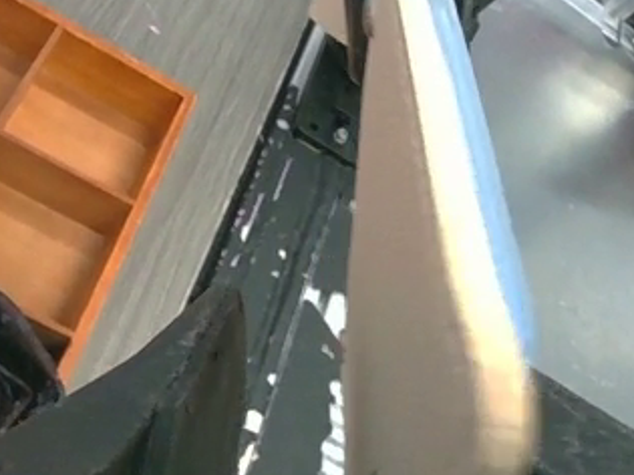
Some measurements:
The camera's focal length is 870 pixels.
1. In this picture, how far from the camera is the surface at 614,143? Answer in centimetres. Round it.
The surface at 614,143 sits 82 cm from the camera.
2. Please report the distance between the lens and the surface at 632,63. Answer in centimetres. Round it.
From where the picture was taken, the surface at 632,63 is about 90 cm away.
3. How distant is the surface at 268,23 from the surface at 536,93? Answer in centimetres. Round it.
The distance from the surface at 536,93 to the surface at 268,23 is 28 cm.
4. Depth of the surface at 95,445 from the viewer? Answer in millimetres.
The depth of the surface at 95,445 is 82 mm.
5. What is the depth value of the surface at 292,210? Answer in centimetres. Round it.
The surface at 292,210 sits 59 cm from the camera.
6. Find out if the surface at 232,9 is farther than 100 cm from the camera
Nope
